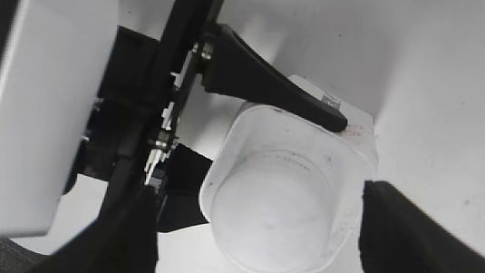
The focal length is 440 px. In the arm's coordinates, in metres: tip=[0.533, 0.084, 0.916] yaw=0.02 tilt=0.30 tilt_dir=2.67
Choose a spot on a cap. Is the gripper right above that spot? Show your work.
Cap: pixel (271, 215)
Where the gripper would land: (273, 189)
Offset right in the image ≈ 0.000 m
Offset up in the image ≈ -0.008 m
Image right, in the arm's axes = (cos(yaw), sin(yaw)) = (cos(0.02), sin(0.02)) = (1.000, 0.020)
Image up, in the arm's axes = (-sin(yaw), cos(yaw)) = (-0.020, 1.000)
Move = offset right * image right + offset up * image up = 0.000 * (1.000, 0.020) + (-0.008) * (-0.020, 1.000) = (0.000, -0.008) m
New position = tip + move = (0.533, 0.084) + (0.000, -0.008) = (0.533, 0.076) m
Distance to move = sqrt(0.000^2 + (-0.008)^2) = 0.008 m
Lined up (within 0.02 m)? 0.008 < 0.02, so yes
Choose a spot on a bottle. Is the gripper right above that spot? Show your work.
Bottle: pixel (344, 140)
Where the gripper would land: (273, 189)
Offset right in the image ≈ 0.019 m
Offset up in the image ≈ 0.007 m
Image right, in the arm's axes = (cos(yaw), sin(yaw)) = (cos(0.02), sin(0.02)) = (1.000, 0.020)
Image up, in the arm's axes = (-sin(yaw), cos(yaw)) = (-0.020, 1.000)
Move = offset right * image right + offset up * image up = 0.019 * (1.000, 0.020) + 0.007 * (-0.020, 1.000) = (0.019, 0.007) m
New position = tip + move = (0.533, 0.084) + (0.019, 0.007) = (0.552, 0.091) m
Distance to move = sqrt(0.019^2 + 0.007^2) = 0.02025 m
Lined up (within 0.02 m)? 0.02025 >= 0.02, so no
